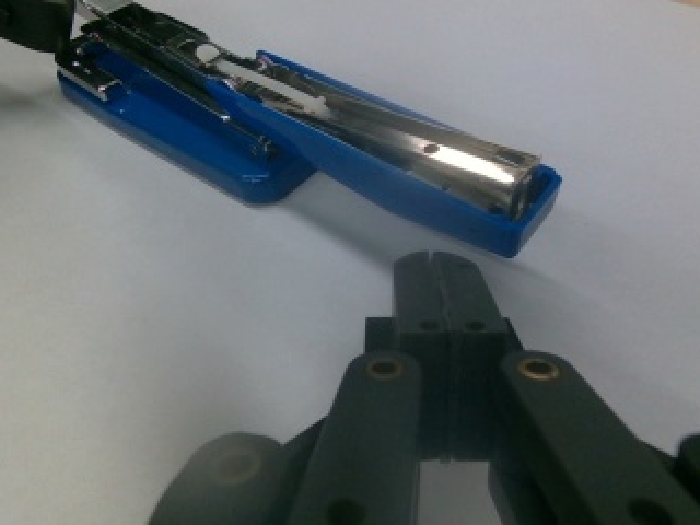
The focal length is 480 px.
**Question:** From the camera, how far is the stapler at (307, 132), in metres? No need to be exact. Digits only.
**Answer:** 0.14

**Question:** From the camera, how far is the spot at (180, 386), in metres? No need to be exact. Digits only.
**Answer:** 0.13

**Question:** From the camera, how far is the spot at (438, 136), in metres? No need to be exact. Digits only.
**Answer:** 0.12

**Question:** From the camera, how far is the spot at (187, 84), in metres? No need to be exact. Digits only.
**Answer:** 0.18

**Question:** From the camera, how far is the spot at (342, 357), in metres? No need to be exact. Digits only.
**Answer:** 0.13

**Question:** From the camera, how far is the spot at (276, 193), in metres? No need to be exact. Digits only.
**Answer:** 0.16

